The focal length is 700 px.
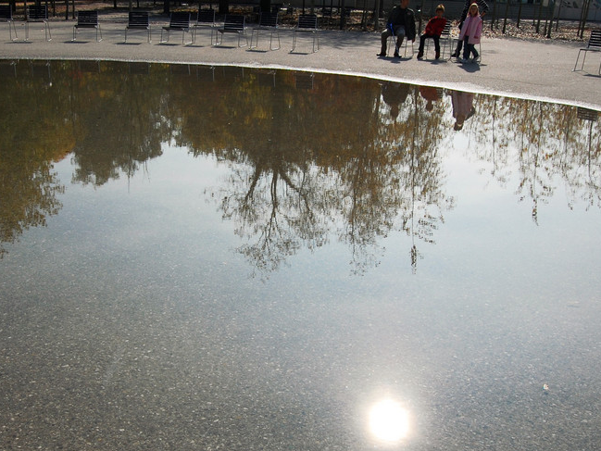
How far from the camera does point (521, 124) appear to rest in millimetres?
11833

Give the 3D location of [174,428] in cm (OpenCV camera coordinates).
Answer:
(-63, 101, 343)

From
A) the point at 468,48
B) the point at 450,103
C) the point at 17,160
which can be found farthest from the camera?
the point at 468,48

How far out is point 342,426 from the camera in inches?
140

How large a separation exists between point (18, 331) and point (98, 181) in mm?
3595

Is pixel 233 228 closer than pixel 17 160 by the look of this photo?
Yes

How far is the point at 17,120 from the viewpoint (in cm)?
1030

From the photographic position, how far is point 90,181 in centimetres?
763

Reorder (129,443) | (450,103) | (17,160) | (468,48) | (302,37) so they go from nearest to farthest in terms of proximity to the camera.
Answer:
(129,443), (17,160), (450,103), (468,48), (302,37)

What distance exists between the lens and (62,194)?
7.11 metres

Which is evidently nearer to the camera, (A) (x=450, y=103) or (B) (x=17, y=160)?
(B) (x=17, y=160)

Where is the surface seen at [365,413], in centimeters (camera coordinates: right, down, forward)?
(34, 98, 367)

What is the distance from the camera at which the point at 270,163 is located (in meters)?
8.60

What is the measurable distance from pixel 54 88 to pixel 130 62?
4.70 metres

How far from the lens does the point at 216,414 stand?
357 cm

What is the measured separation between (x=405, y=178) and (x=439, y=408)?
15.8ft

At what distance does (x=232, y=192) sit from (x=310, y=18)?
1866cm

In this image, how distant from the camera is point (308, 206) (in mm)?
7127

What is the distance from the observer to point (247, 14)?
119 ft

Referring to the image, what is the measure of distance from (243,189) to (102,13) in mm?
32460

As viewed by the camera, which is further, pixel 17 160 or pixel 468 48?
pixel 468 48

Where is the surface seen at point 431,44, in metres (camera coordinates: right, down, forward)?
(4.65, -6.46, 25.77)

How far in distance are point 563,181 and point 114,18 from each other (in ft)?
94.4
